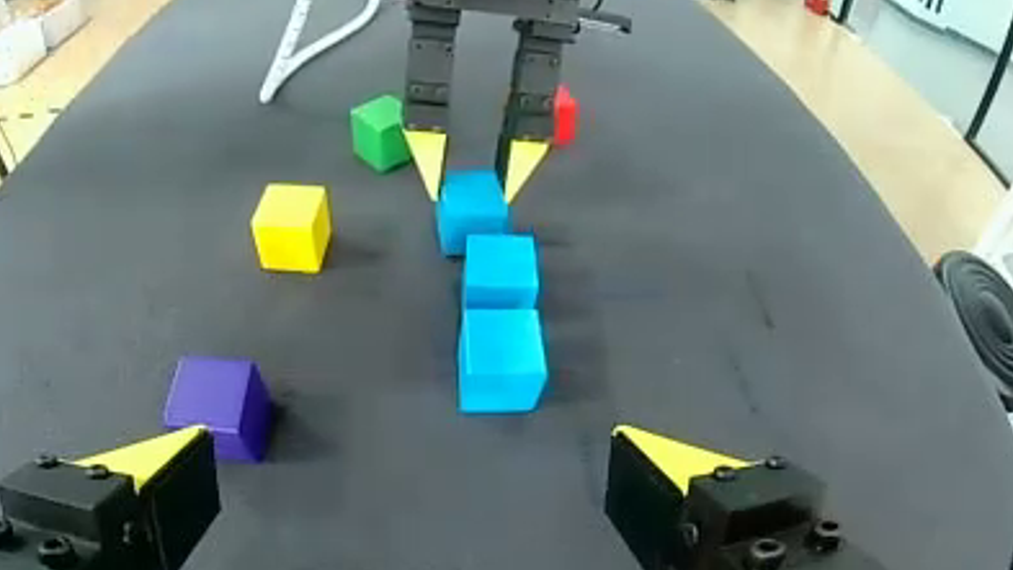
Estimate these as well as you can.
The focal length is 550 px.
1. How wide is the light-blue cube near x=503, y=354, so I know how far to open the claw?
Something like 3.1 cm.
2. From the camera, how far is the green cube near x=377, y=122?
Somewhere near 30.9 cm.
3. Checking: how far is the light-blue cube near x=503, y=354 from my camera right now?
About 19.7 cm.
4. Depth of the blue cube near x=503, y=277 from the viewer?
Estimated at 22.6 cm.
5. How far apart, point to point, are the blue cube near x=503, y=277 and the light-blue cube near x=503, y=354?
Around 3.9 cm.
